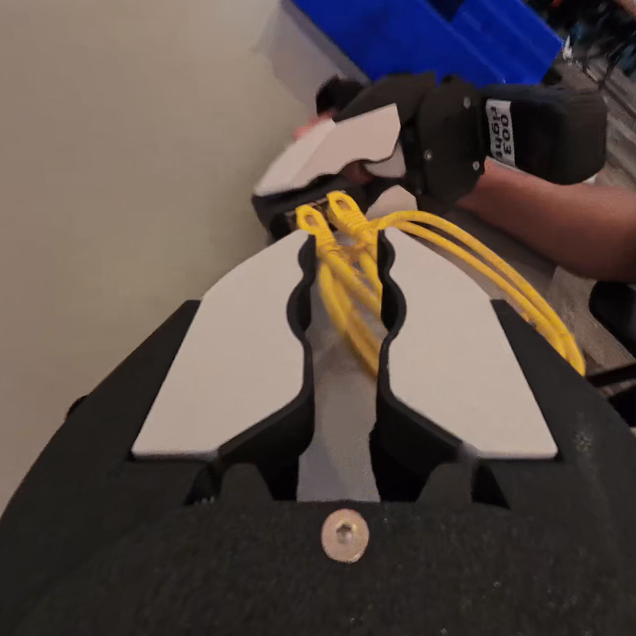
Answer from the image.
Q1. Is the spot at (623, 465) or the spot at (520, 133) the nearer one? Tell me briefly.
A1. The spot at (623, 465) is nearer the lens.

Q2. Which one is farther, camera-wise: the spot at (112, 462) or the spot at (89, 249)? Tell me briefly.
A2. the spot at (89, 249)

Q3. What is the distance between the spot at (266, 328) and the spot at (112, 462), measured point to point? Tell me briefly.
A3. 0.035 meters

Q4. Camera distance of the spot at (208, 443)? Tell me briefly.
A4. 0.069 meters from the camera.

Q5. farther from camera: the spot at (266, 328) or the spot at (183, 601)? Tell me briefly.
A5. The spot at (266, 328) is the farther one.

